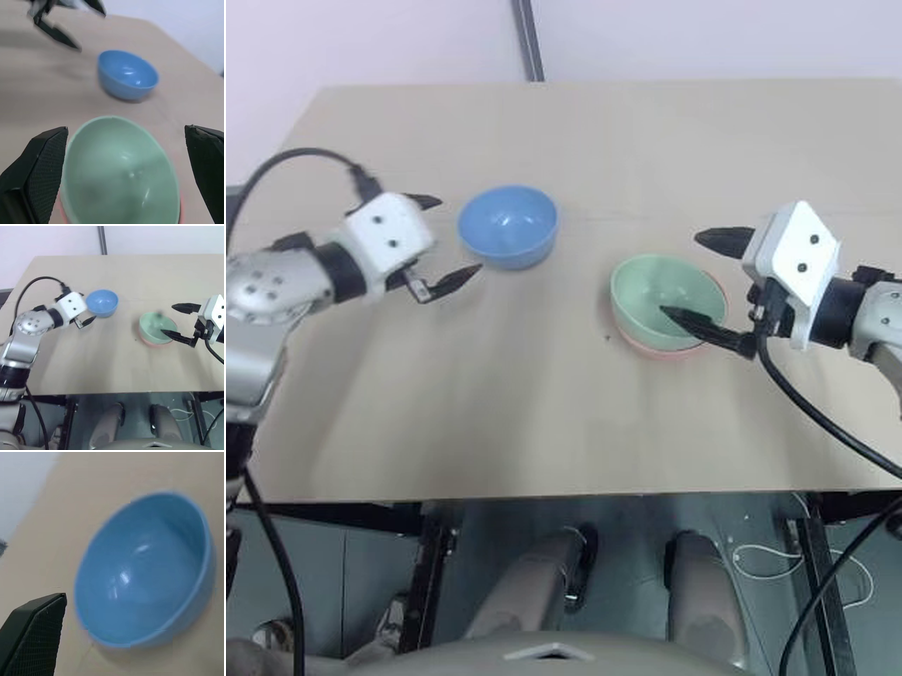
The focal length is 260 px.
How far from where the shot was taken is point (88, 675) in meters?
0.266

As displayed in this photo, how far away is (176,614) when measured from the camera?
184 mm

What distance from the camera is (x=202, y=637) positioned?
19.3cm

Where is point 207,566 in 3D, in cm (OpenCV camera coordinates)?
(6.9, 0.2, 18.4)

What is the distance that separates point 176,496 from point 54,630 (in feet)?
0.579

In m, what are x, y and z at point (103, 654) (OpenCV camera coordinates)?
(-0.008, 0.093, 0.261)

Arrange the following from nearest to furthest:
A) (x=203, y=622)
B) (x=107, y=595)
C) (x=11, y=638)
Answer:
(x=11, y=638) < (x=203, y=622) < (x=107, y=595)

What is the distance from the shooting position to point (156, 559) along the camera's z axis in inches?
9.96

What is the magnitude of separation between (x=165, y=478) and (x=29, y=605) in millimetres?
282

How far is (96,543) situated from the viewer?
27.4 centimetres

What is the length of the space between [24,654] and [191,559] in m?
0.188

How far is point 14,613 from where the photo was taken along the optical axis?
0.254 ft

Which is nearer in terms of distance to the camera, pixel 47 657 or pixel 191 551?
pixel 47 657

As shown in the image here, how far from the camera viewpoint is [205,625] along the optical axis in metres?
0.195

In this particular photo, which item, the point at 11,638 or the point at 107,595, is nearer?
the point at 11,638

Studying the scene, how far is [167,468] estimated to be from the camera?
0.330 metres

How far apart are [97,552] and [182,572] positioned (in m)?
0.093

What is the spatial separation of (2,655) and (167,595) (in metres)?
0.187

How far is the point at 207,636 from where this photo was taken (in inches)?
7.50

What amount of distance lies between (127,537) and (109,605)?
7.3 cm

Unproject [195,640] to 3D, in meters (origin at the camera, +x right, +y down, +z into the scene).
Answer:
(0.065, 0.060, 0.196)

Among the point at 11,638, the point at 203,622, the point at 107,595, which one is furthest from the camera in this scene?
the point at 107,595

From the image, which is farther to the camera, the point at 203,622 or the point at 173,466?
the point at 173,466
